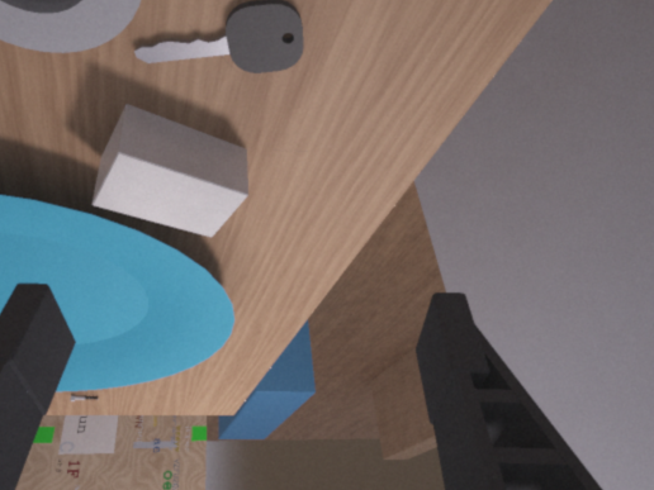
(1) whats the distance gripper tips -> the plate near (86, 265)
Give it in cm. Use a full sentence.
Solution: Right now, the plate near (86, 265) is 18.8 cm from the gripper tips.
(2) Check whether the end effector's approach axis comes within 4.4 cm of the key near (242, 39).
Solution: yes
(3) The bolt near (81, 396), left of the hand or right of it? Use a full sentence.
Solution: To bring the tool in line with the bolt near (81, 396), nudge it left.
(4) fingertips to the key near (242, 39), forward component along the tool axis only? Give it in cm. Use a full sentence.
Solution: The forward offset of the key near (242, 39) from the gripper's fingertips along the gripper's axis is 9.7 cm.
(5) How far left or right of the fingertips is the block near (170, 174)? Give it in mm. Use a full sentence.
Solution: The TCP must translate sideways to align with the block near (170, 174), by 35 mm left.
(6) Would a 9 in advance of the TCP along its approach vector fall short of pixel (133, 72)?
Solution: no
